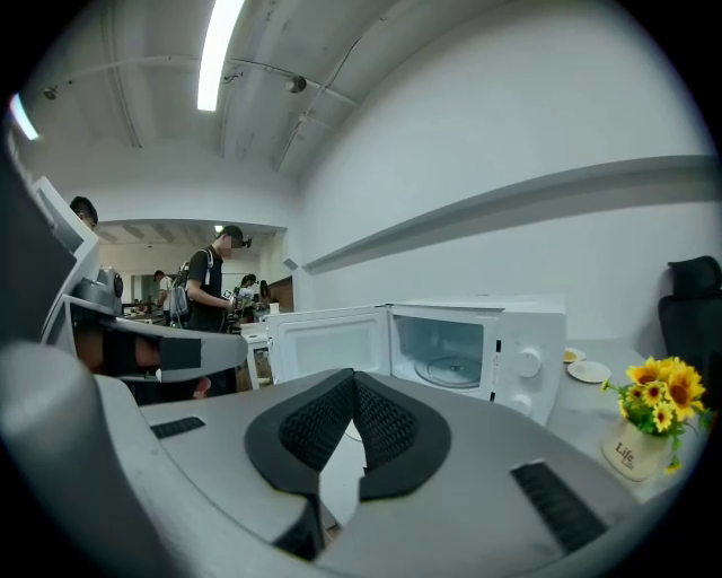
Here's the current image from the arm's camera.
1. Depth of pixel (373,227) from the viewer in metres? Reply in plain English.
The camera is 1.26 m from pixel (373,227).
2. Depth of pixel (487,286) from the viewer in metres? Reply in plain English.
The camera is 0.79 m from pixel (487,286).
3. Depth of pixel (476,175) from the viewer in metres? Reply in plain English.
The camera is 0.65 m from pixel (476,175).
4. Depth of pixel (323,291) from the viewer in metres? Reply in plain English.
The camera is 2.34 m from pixel (323,291).
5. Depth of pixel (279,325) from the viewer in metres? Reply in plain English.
The camera is 0.40 m from pixel (279,325).
